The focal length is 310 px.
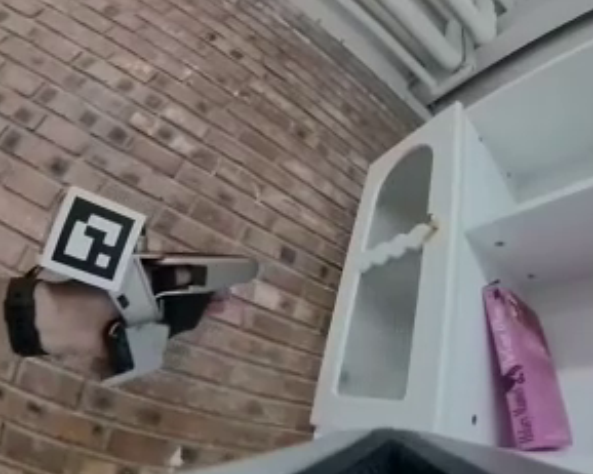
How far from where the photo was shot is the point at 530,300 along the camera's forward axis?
1.476ft

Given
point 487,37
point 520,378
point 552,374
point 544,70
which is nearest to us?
point 520,378

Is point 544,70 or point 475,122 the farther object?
point 475,122

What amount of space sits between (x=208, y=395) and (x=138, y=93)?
65.4 centimetres

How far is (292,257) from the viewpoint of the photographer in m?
0.756

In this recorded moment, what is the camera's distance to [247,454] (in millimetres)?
553

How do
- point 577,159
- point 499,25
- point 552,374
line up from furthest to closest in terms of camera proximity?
point 499,25
point 577,159
point 552,374

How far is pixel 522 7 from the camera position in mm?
930

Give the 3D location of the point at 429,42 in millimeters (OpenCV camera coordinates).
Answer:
(418, -709, 956)

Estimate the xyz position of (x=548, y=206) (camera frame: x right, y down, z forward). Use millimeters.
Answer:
(314, -51, 310)

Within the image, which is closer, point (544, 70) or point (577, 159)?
point (544, 70)

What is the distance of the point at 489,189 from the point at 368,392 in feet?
1.439

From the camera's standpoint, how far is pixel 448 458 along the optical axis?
6.9 cm

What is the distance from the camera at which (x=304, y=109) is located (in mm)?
927

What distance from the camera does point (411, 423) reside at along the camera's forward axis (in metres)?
0.321

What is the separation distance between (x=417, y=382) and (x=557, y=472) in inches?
12.95

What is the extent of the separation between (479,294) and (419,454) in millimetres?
384

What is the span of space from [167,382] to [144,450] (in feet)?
0.422

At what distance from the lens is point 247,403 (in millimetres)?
594

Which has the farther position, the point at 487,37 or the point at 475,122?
the point at 487,37

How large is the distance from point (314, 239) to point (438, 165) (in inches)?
14.66

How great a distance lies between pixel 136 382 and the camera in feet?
1.724

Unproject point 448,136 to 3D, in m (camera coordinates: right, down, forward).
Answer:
(0.279, -0.204, 0.543)
